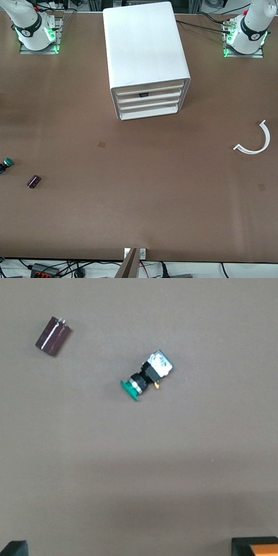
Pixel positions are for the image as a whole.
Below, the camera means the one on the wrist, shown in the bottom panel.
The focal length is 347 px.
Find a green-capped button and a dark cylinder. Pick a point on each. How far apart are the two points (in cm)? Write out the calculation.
Green-capped button: pixel (144, 375), depth: about 51.4 cm
Dark cylinder: pixel (53, 338), depth: about 50.7 cm
Offset across the image: about 14.5 cm
Depth offset = 51.4 - 50.7 = 0.7 cm
Distance = sqrt(offset across the image^2 + depth offset^2) = sqrt(14.5^2 + 0.7^2) = 14.5 cm
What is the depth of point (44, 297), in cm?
52.3
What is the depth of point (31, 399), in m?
0.537
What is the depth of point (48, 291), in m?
0.523
